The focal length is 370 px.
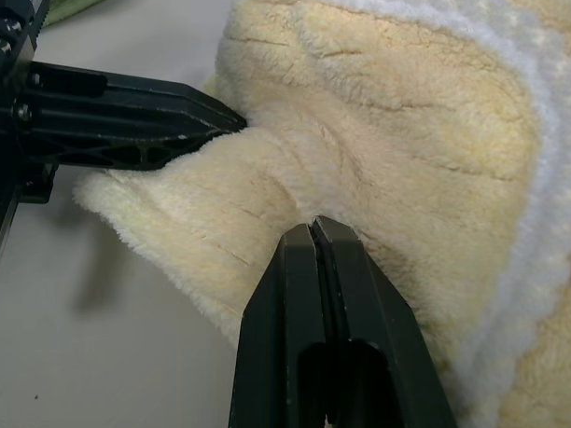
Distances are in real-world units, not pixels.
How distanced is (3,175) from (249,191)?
0.07 meters

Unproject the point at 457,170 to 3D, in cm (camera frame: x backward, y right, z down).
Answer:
(-8.2, 3.8, -1.0)

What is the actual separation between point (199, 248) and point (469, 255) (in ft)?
0.21

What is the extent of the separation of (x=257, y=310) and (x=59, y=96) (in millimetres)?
92

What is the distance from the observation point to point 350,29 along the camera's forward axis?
0.09m

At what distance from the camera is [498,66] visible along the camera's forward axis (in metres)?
0.08

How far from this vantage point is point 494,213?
0.250 feet

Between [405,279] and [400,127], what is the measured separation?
3.7 centimetres

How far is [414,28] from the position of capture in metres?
0.09

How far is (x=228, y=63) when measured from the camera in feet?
0.41

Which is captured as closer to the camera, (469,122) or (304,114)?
(469,122)

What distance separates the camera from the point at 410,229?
0.09m

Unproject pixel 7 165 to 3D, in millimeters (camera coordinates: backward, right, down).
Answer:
(-108, -84, -15)

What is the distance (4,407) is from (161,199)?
0.07 metres

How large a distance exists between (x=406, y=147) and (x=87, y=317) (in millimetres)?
104

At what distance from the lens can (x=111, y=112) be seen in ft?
0.36

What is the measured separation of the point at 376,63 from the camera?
0.298 feet

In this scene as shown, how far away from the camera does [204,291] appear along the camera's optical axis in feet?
0.31

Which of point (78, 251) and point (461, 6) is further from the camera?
point (78, 251)

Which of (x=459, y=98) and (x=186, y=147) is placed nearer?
(x=459, y=98)

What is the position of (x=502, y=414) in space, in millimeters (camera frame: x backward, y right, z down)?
(-64, 37, 35)
